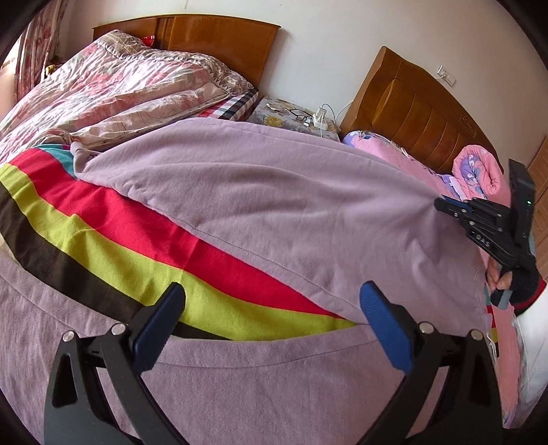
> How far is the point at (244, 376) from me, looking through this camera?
approx. 0.127 m
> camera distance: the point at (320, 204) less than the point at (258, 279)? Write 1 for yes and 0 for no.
0
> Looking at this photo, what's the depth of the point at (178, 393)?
approx. 0.103 m
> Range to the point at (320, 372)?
approx. 0.141 m
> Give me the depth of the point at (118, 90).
approx. 0.651 m
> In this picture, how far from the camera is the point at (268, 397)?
approx. 0.120 m
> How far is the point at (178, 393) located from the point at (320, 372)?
approx. 0.113 m
